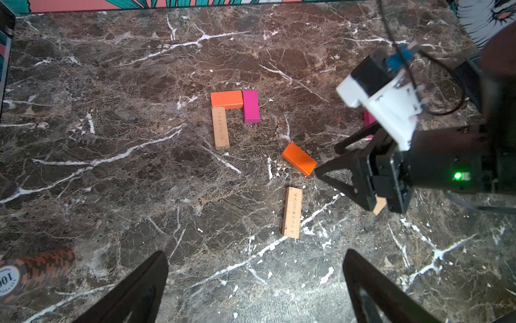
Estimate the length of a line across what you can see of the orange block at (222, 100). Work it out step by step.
Real span ≈ 5.9 cm
Edge pixels: (211, 101), (242, 99)
Span in pixels = √((242 - 211)² + (101 - 99)²) = 31 px
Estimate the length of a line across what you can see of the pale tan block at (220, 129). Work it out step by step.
Real span ≈ 7.5 cm
Edge pixels: (218, 106), (222, 147)
Span in pixels = √((222 - 218)² + (147 - 106)²) = 41 px
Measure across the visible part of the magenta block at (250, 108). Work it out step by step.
Real span ≈ 6.3 cm
Edge pixels: (249, 90), (252, 123)
Span in pixels = √((252 - 249)² + (123 - 90)²) = 33 px
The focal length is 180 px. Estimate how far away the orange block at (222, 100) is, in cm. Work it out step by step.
Depth = focal length × real span / span in pixels = 180 × 5.9 / 31 = 34.3 cm
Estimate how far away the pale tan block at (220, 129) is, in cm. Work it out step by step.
Depth = focal length × real span / span in pixels = 180 × 7.5 / 41 = 32.9 cm
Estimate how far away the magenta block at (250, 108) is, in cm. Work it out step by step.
Depth = focal length × real span / span in pixels = 180 × 6.3 / 33 = 34.4 cm
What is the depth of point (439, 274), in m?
0.315
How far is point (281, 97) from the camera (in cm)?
38.0
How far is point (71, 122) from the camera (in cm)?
30.8
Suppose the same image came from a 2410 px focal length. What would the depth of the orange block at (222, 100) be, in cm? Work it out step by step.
Depth = focal length × real span / span in pixels = 2410 × 5.9 / 31 = 458.7 cm
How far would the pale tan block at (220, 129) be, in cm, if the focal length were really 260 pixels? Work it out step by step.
Depth = focal length × real span / span in pixels = 260 × 7.5 / 41 = 47.6 cm
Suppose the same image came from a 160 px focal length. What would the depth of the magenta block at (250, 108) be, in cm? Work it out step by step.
Depth = focal length × real span / span in pixels = 160 × 6.3 / 33 = 30.5 cm
